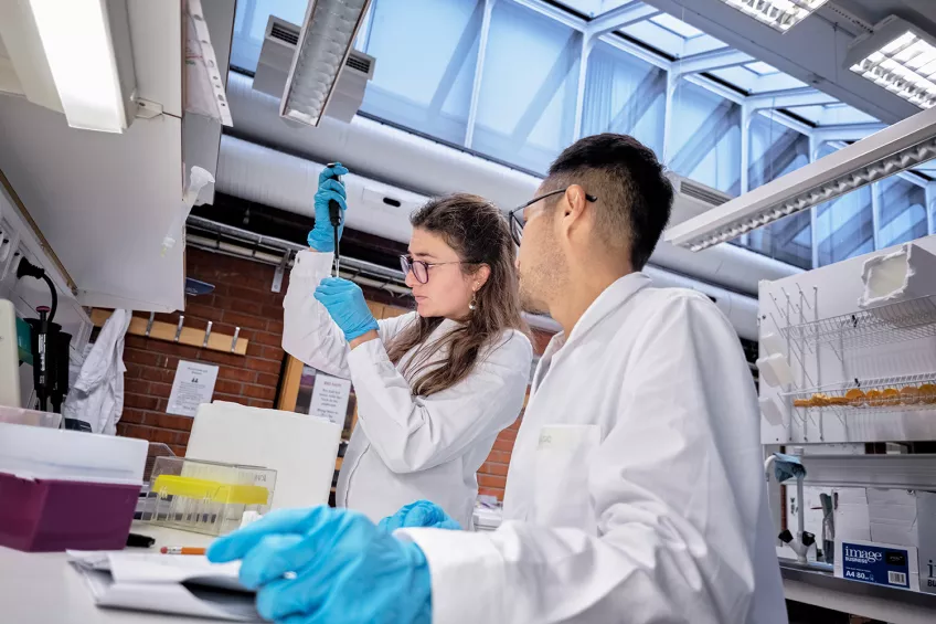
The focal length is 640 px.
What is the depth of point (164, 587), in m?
0.607
